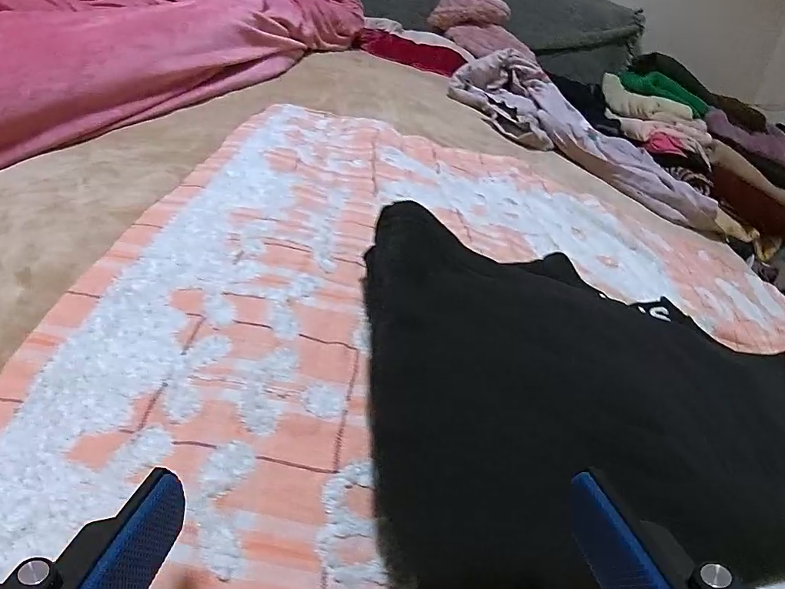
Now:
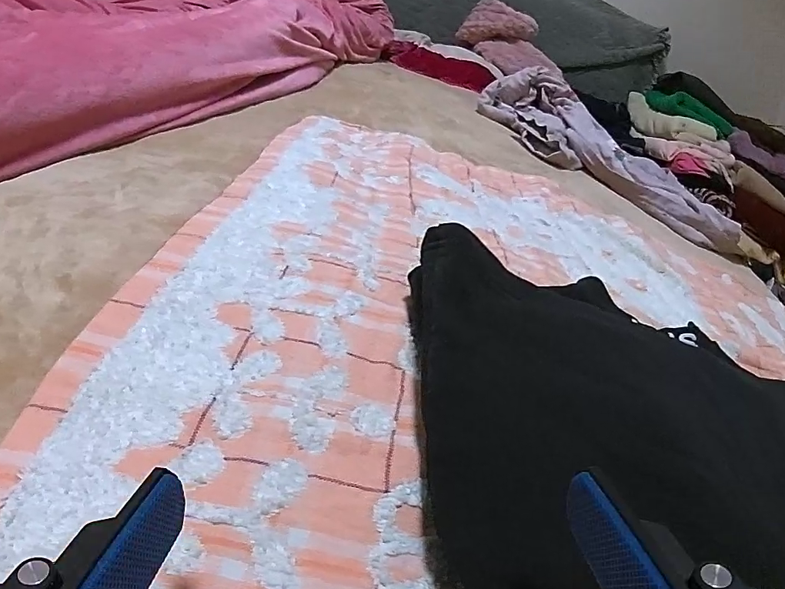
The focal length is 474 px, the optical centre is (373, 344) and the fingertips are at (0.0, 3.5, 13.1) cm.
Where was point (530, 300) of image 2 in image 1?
[492, 277]
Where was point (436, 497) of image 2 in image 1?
[389, 478]
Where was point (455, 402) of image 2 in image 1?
[413, 381]
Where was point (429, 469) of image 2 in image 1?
[380, 449]
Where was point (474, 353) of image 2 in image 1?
[428, 329]
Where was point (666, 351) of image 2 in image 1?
[637, 326]
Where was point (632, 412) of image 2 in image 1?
[598, 386]
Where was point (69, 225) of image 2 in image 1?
[32, 220]
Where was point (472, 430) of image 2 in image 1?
[424, 407]
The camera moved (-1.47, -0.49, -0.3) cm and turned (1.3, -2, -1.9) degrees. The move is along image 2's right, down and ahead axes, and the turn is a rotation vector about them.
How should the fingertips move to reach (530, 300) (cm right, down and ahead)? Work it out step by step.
In image 1: (492, 277)
Lens distortion: too large to triangulate
Estimated depth ≈ 26.8 cm
Right of the camera ≈ 9.3 cm
Down from the camera ≈ -2.6 cm
From the fingertips = (right, down, depth) − fingertips = (9.3, -2.6, 26.8) − (0.0, 3.5, 13.1) = (9.3, -6.1, 13.7) cm
Between the fingers? no
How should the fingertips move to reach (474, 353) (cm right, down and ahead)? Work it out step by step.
In image 1: (428, 329)
Lens distortion: small
Corrected for the turn = (428, 329) rotated by (-1.3, 2, 1.9) degrees = (445, 342)
Disparity in x = 445 − 474 = -29 px
Pixels from centre = 445 − 373 = 72 px
Depth = (focal length × move right − pixels from centre × move ahead) / disparity = (474 × (-1.47) − 72 × (-0.3)) / (-29) = (-696.78 − (-21.6)) / (-29) = -675.18 / (-29) = 23.3 cm
Right of the camera = (x − centre x) × depth / focal length = (474 − 373) × 23.3 / 474 = 5.0 cm
Down from the camera = (y − centre y) × depth / focal length = (353 − 344) × 23.3 / 474 = 0.4 cm
From the fingertips = (right, down, depth) − fingertips = (5.0, 0.4, 23.3) − (0.0, 3.5, 13.1) = (5.0, -3.1, 10.2) cm
Between the fingers? no
